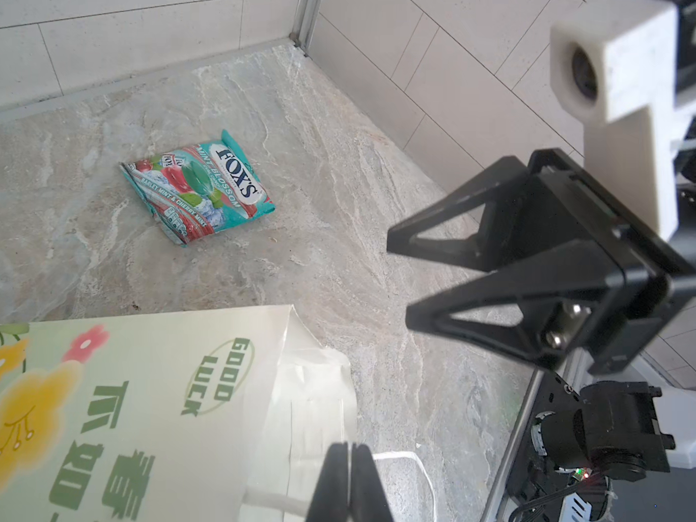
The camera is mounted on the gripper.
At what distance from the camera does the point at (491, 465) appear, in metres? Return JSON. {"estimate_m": 0.430}
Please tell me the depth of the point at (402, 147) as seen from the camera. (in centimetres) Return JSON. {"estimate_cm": 74.7}
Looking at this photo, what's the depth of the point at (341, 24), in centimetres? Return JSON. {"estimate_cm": 69.2}
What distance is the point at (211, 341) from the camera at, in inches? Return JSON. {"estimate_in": 6.1}
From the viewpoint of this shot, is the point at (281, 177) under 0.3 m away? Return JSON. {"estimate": false}
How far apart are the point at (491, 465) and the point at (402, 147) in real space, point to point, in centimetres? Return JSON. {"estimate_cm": 57.3}
